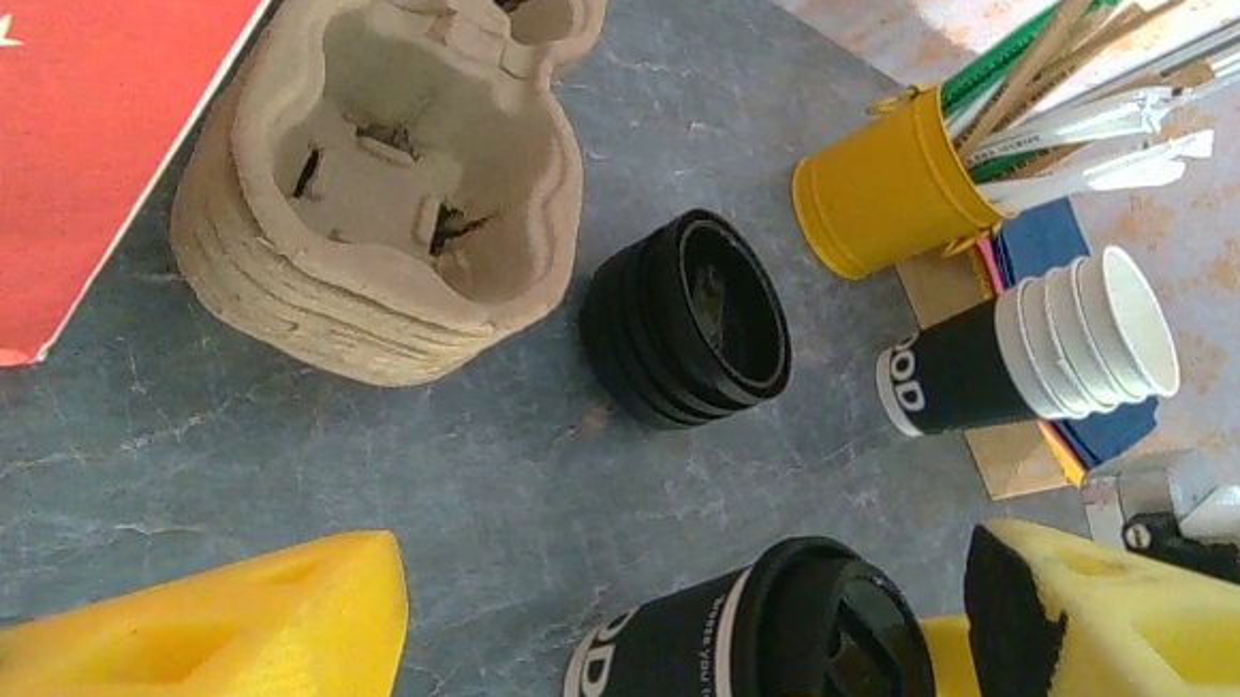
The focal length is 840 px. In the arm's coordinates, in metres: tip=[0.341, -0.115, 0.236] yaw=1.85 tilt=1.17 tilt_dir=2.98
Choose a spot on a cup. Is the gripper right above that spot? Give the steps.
Cup: at (687, 691)
Where the gripper would land: (119, 672)
Offset right in the image ≈ 0.136 m
Offset up in the image ≈ -0.002 m
Image right, in the arm's axes = (cos(yaw), sin(yaw)) = (cos(1.85), sin(1.85)) = (-0.276, 0.961)
Image up, in the arm's axes = (-sin(yaw), cos(yaw)) = (-0.961, -0.276)
Move = offset right × image right + offset up × image up = 0.136 × (-0.276, 0.961) + (-0.002) × (-0.961, -0.276) = (-0.036, 0.131) m
Target = tip + move = (0.341, -0.115) + (-0.036, 0.131) = (0.305, 0.016) m
Length of the move = √((-0.036)² + 0.131²) = 0.136 m
Lined up (within 0.02 m)? 0.136 ≥ 0.02, so no
